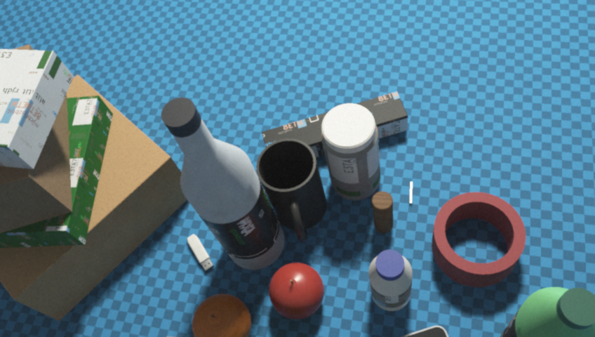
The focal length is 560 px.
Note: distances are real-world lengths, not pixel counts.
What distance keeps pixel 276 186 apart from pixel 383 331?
8.83 inches

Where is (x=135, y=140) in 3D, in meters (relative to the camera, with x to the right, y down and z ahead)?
(-0.207, -0.036, 0.722)

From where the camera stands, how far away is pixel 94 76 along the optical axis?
922mm

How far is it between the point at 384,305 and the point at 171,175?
1.017ft

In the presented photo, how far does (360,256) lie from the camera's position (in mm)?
705

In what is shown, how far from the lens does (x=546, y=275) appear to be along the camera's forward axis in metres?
0.659

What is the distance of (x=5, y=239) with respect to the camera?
2.133ft

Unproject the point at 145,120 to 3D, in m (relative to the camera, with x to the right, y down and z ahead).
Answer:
(-0.232, -0.074, 0.862)

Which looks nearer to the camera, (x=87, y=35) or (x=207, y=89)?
(x=207, y=89)

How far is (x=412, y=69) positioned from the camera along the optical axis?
830 mm

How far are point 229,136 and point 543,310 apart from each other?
49.2 cm

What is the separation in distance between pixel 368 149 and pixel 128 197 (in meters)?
0.296

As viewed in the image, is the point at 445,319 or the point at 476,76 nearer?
the point at 445,319

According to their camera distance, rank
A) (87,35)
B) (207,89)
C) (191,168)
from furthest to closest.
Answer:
(87,35), (207,89), (191,168)

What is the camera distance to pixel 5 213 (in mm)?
602

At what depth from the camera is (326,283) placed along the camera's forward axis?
695mm

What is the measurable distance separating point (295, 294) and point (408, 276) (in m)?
0.128

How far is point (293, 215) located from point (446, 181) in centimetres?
22.4

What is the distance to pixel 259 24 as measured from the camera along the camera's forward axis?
3.019ft

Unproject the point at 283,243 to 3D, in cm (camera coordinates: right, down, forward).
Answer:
(-1.8, 9.7, 72.6)

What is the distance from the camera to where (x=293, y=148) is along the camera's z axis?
68.3cm

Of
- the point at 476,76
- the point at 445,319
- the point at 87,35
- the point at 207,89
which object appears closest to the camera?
the point at 445,319

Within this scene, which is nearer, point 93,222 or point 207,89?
point 93,222
